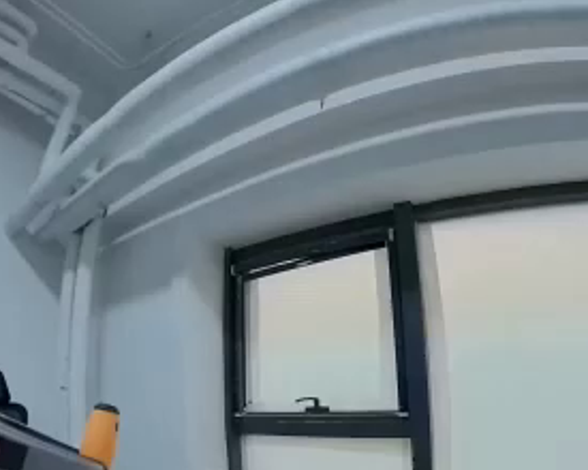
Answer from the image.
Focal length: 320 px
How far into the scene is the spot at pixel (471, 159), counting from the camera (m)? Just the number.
0.99
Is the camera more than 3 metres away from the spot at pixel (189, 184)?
No
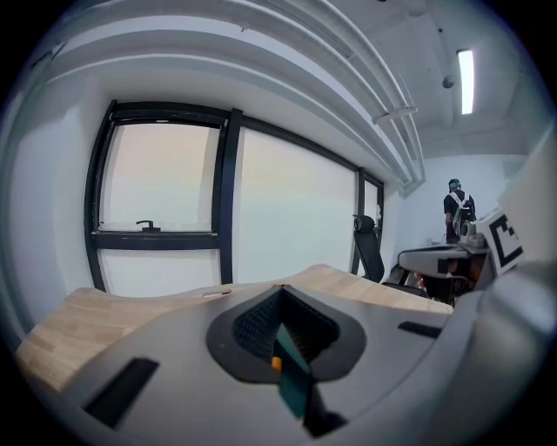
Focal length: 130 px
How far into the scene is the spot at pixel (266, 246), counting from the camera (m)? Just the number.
0.98
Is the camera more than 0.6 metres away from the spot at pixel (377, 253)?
Yes
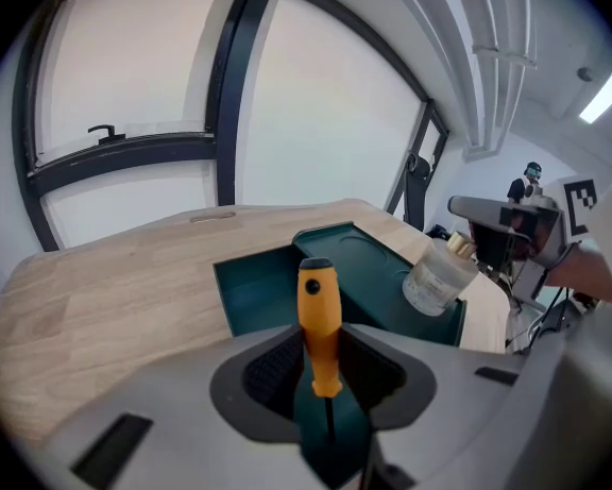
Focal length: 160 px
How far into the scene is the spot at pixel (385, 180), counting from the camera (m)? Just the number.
1.37
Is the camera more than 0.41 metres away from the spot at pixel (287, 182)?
Yes
